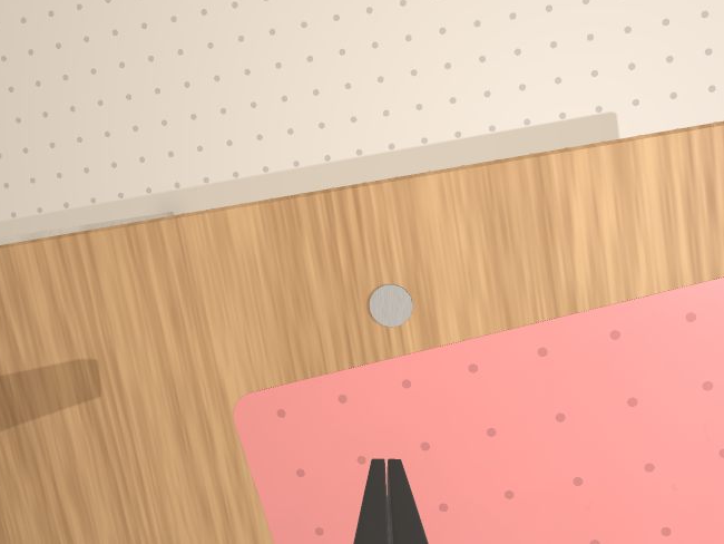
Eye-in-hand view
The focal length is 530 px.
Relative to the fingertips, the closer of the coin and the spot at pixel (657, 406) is the coin.
